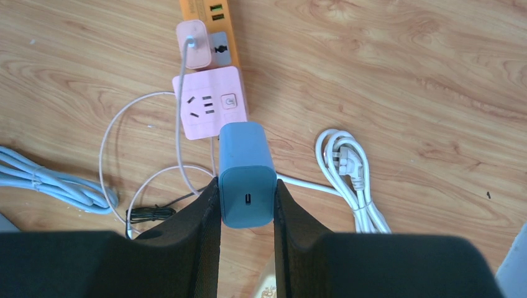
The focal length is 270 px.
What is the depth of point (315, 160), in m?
0.346
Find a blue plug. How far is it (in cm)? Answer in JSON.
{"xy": [247, 171], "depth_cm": 12.2}
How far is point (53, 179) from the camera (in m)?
0.311
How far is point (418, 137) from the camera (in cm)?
34.0
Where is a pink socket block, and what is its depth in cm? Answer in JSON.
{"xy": [208, 102], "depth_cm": 23.9}
